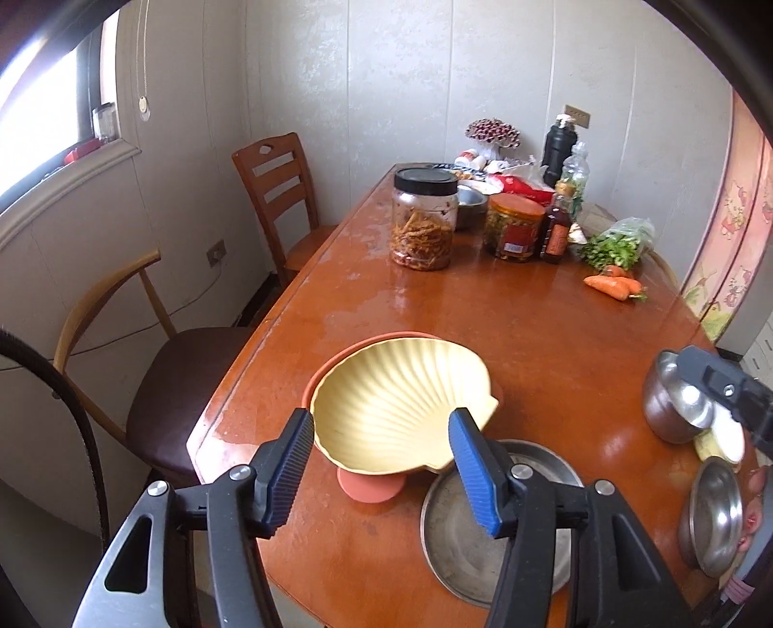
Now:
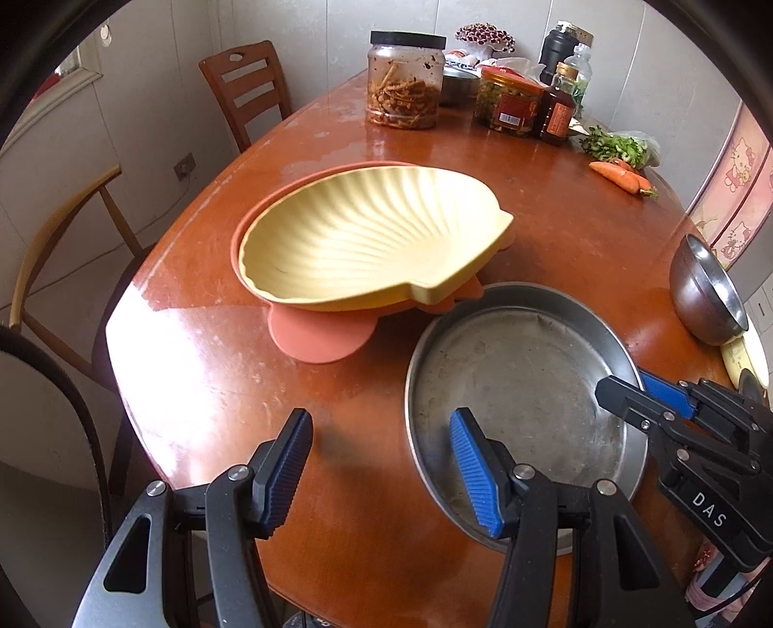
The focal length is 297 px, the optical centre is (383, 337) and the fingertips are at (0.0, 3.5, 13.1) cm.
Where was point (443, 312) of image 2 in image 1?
[447, 469]
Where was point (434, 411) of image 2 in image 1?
[439, 525]
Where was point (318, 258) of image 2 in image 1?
[363, 423]
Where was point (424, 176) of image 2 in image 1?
[439, 349]
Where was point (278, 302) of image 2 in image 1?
[344, 468]
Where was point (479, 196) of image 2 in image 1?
[477, 374]
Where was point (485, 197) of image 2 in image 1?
[482, 376]
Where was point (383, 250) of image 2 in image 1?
[409, 421]
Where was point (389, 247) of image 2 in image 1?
[413, 418]
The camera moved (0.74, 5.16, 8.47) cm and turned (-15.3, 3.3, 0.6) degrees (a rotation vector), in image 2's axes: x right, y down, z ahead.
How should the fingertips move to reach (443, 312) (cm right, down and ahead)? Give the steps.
In image 1: (447, 469)
Lens distortion: too large to triangulate
Depth ~ 13.4 cm
Right of the camera = (x - centre x) * depth / focal length = (443 - 383) * 13.4 / 297 = 2.7 cm
Down from the camera = (y - centre y) * depth / focal length = (312 - 337) * 13.4 / 297 = -1.1 cm
Offset = (right, down, depth) - fingertips = (2.7, -1.1, 13.4) - (0.0, 3.5, 13.1) = (2.7, -4.6, 0.3) cm
Between the fingers? no
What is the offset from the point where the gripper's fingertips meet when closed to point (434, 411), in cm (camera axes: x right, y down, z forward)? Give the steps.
In image 1: (439, 525)
Lens distortion: too large to triangulate
Depth ~ 13.1 cm
Right of the camera = (x - centre x) * depth / focal length = (434 - 383) * 13.1 / 297 = 2.2 cm
Down from the camera = (y - centre y) * depth / focal length = (411 - 337) * 13.1 / 297 = 3.3 cm
Offset = (right, down, depth) - fingertips = (2.2, 3.3, 13.1) - (0.0, 3.5, 13.1) = (2.2, -0.2, 0.0) cm
Between the fingers? maybe
